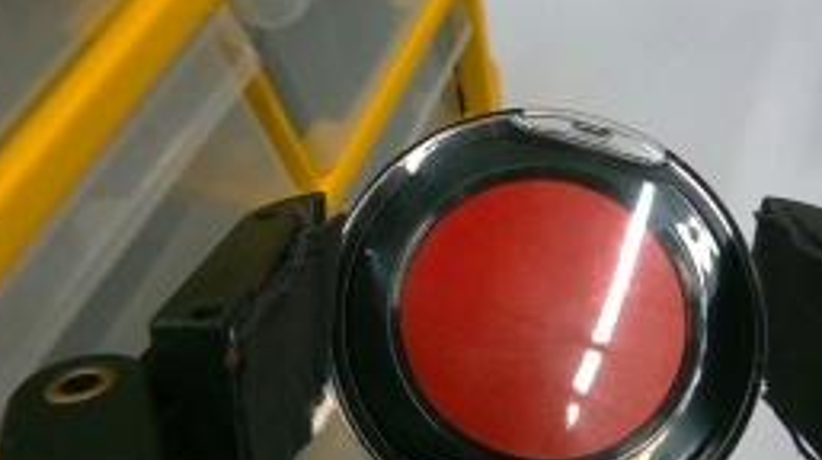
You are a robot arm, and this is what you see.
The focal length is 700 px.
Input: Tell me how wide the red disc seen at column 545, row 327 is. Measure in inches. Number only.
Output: 1.4
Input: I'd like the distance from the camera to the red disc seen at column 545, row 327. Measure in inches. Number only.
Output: 3.3
